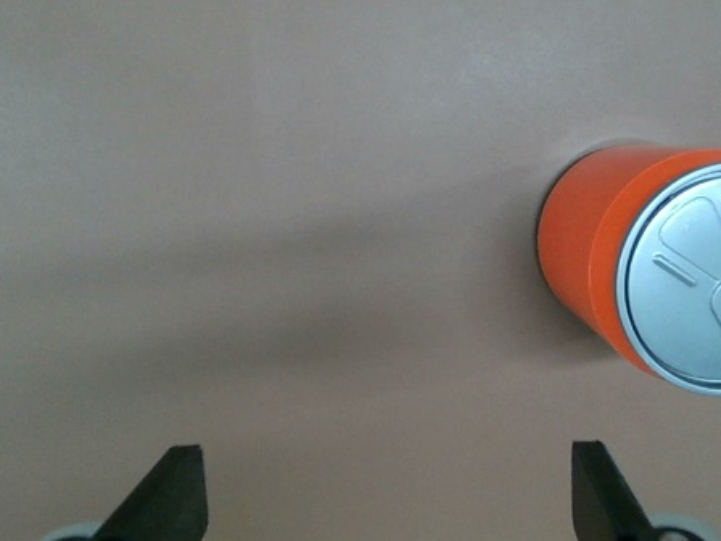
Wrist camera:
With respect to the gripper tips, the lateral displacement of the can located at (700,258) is 200mm right.
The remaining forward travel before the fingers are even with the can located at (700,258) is 266mm.
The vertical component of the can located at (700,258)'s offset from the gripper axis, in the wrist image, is 6mm up.
